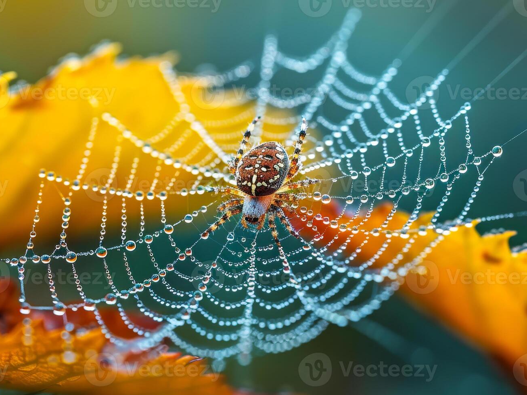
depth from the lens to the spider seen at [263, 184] 3.8 in.
